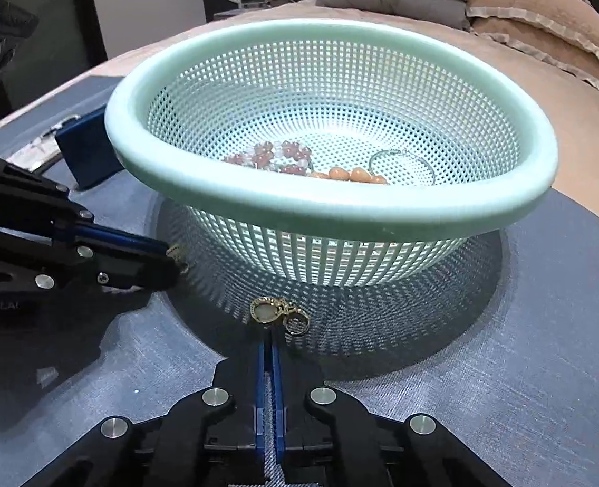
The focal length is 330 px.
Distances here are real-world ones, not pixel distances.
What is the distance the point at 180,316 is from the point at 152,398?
0.039m

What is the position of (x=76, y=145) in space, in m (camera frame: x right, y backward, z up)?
(-0.156, -0.184, 0.072)

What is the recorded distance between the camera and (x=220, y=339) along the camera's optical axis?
0.126 meters

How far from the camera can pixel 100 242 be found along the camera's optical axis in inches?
4.74

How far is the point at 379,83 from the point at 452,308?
165mm

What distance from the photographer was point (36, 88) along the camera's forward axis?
3.475 ft

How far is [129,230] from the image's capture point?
6.71 inches

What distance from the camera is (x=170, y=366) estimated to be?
0.116 meters

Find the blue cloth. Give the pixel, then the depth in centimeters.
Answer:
[523, 375], 11.1 centimeters

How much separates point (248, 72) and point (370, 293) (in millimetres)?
167

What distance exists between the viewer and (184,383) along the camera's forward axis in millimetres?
112

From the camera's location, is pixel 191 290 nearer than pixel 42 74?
Yes

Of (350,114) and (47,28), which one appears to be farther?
(47,28)

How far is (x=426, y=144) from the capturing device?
206 millimetres

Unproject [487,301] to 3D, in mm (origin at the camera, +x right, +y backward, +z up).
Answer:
(93, -139, -27)

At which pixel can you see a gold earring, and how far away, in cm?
(277,312), 13.3 cm

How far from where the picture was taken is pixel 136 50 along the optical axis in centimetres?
58.9

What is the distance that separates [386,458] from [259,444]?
0.100 ft

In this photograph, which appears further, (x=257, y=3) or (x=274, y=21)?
(x=257, y=3)
